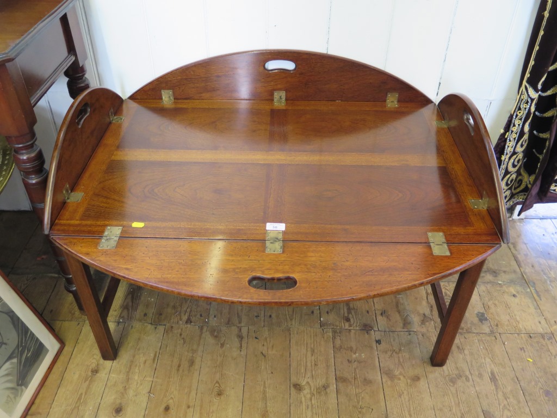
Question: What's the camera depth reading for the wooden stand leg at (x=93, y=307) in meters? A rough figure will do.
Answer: 1.6 meters

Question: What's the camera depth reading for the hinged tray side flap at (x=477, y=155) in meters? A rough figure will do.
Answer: 1.5 meters

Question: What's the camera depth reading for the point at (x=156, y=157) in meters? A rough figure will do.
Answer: 1.6 meters

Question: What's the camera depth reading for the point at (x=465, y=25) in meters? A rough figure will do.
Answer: 1.8 meters

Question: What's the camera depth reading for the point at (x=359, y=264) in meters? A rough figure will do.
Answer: 1.4 meters

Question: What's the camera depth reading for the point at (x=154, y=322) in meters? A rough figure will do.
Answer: 1.9 meters

